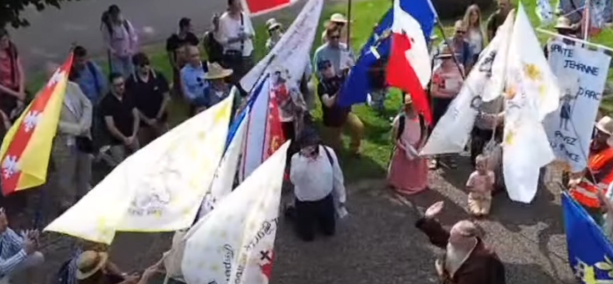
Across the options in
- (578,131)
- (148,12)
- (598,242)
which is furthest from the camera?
(148,12)

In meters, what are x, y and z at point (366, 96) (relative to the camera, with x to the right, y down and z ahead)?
(0.66, -0.51, 12.86)

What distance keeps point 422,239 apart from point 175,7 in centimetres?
881

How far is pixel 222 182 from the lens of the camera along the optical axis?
9.33 metres

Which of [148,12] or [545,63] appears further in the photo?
[148,12]

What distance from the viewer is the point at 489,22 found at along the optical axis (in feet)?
47.1

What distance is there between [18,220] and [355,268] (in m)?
3.42

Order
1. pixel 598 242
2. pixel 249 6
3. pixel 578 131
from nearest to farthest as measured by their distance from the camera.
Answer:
pixel 598 242 → pixel 578 131 → pixel 249 6

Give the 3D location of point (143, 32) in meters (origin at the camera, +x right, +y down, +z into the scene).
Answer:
(-2.54, -1.69, 18.04)

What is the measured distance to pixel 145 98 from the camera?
495 inches

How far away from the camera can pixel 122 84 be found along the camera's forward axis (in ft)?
40.2

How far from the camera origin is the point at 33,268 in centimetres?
1079

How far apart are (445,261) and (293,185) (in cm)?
297

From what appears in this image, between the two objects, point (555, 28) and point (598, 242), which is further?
point (555, 28)

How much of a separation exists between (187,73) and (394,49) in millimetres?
2721

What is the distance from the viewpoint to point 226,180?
9.34 m

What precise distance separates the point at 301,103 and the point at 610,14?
5.87m

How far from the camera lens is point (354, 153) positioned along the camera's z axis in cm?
1344

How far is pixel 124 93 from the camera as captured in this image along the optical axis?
12315 mm

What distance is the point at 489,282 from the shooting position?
9.14 metres

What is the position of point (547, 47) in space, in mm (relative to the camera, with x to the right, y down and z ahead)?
(2462, -969, 11803)

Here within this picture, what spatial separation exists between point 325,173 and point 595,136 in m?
2.67
